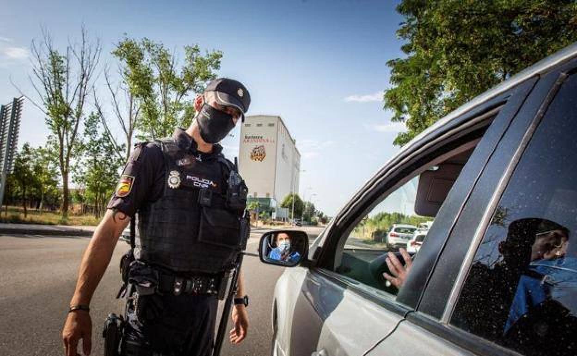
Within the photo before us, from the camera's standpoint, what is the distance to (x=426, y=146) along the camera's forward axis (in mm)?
1182

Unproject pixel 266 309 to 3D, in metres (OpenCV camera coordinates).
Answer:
(-0.32, 1.90, 5.10)

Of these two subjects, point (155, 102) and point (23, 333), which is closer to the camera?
point (23, 333)

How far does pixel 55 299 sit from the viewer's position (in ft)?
15.1

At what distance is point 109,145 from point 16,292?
1915cm

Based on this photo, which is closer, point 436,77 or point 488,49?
point 488,49

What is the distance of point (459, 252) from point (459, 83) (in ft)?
28.8

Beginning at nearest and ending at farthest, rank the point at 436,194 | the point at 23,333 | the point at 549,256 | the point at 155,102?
the point at 549,256 → the point at 436,194 → the point at 23,333 → the point at 155,102

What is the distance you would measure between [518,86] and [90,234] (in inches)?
686

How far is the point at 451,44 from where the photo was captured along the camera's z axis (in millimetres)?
8477

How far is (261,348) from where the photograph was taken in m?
3.47

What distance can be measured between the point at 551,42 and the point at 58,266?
1092 centimetres

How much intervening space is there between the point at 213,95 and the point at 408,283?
6.22 feet

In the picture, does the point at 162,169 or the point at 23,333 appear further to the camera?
the point at 23,333

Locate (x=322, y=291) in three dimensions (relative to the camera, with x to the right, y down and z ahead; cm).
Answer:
(14, 48, 149)

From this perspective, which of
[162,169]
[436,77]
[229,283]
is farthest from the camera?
[436,77]

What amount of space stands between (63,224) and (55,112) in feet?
20.7

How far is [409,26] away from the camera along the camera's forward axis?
11.7 meters

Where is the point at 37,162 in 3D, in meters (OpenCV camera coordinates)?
(-19.45, -1.24, 27.33)

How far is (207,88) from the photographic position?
256 cm

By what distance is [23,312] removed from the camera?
12.9ft

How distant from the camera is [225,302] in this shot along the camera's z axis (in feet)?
6.72

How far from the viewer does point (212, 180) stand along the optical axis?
215cm
